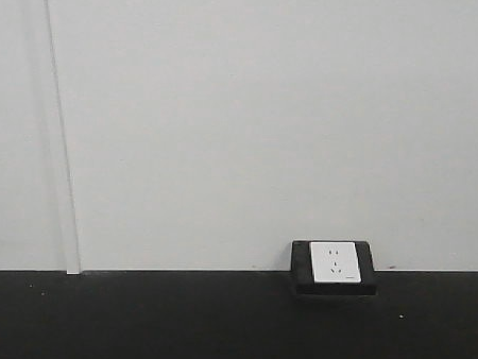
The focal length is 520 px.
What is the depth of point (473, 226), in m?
1.011
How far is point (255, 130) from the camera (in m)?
0.937
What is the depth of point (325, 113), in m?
0.919
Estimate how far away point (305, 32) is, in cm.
86.7
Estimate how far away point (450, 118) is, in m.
0.926
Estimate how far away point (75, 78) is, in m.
0.900
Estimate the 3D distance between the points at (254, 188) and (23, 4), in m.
0.499
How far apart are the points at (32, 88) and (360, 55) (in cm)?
56.9
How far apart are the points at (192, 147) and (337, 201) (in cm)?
29.0
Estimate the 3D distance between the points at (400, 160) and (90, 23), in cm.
59.5
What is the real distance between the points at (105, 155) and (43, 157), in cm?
11.7
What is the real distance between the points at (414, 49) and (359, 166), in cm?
21.4
